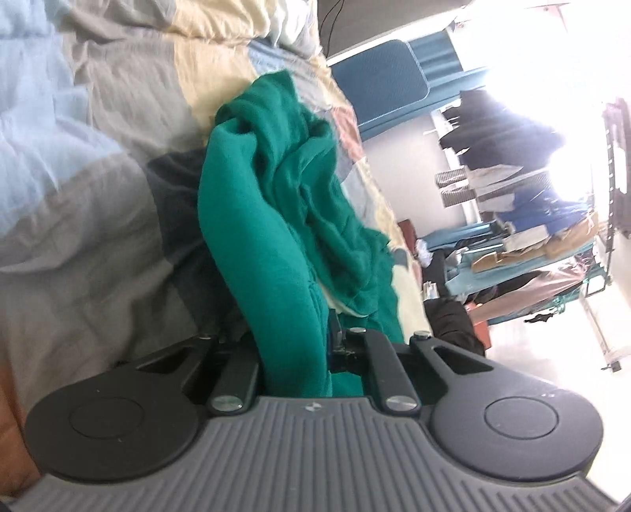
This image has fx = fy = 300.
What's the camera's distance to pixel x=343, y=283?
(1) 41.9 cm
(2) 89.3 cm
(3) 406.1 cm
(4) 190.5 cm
1
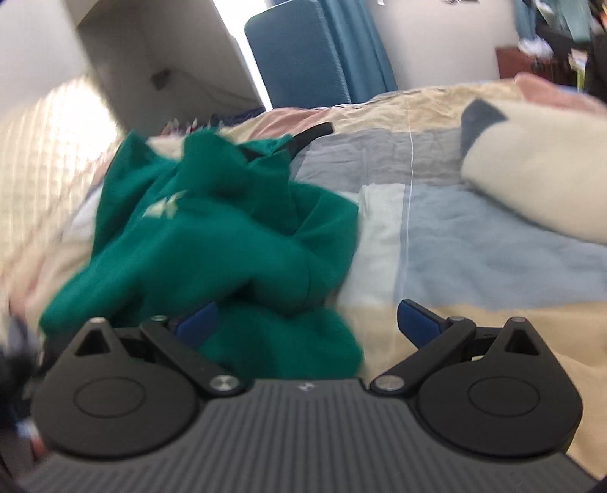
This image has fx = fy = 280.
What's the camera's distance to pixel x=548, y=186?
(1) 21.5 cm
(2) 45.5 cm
1
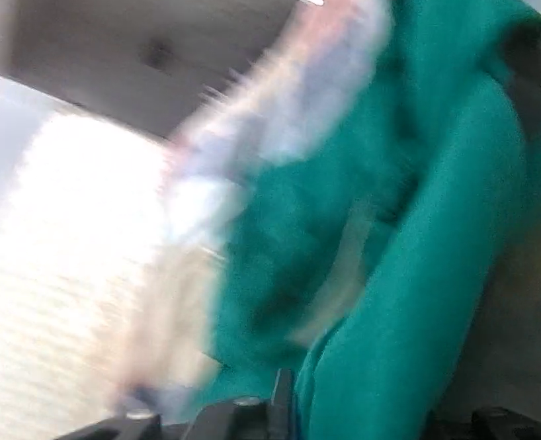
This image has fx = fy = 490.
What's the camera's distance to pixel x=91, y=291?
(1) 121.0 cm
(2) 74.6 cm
1
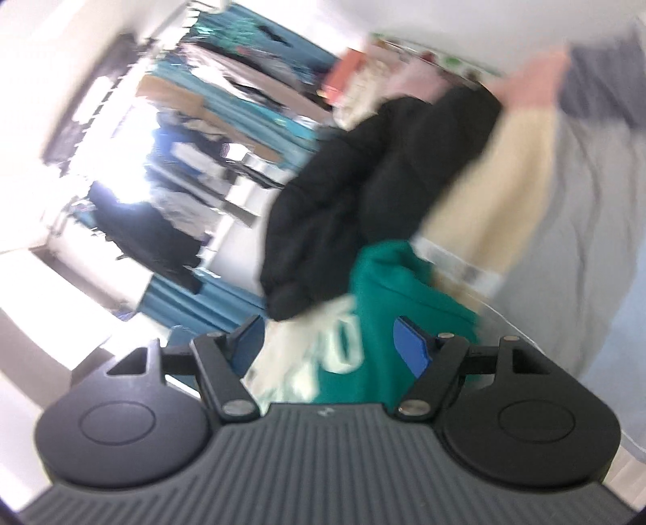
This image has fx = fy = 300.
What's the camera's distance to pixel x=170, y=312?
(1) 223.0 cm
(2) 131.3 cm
1
